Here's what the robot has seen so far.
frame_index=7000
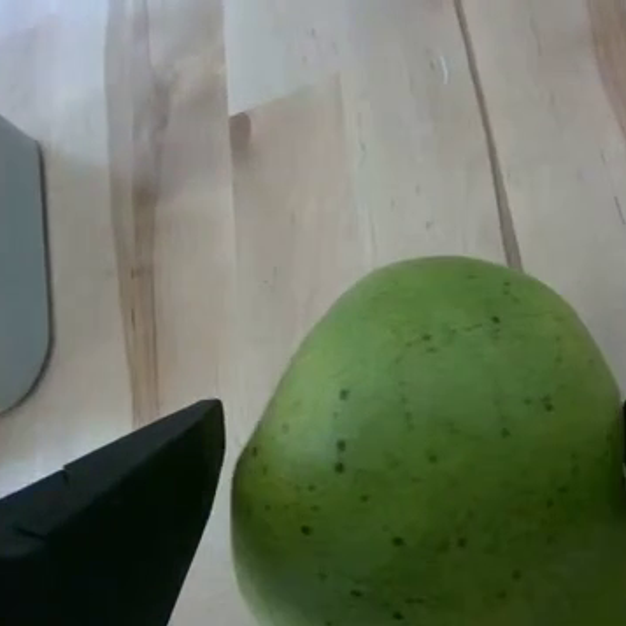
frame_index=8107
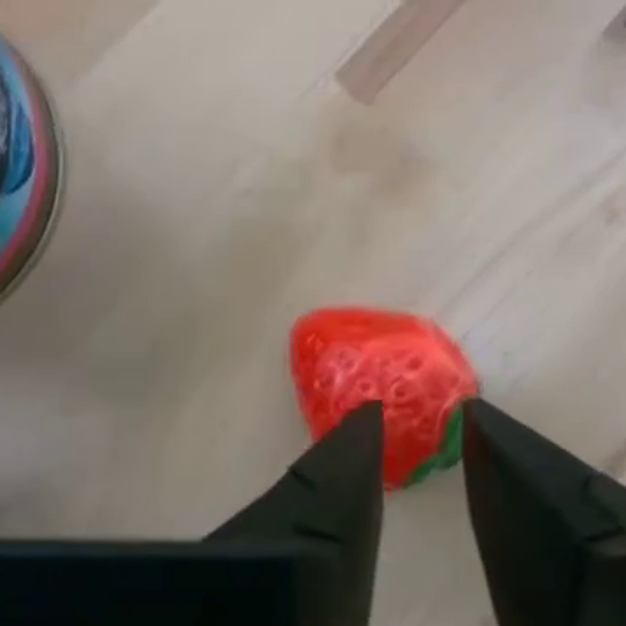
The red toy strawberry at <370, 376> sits 1.7 centimeters from the gripper's fingertips.
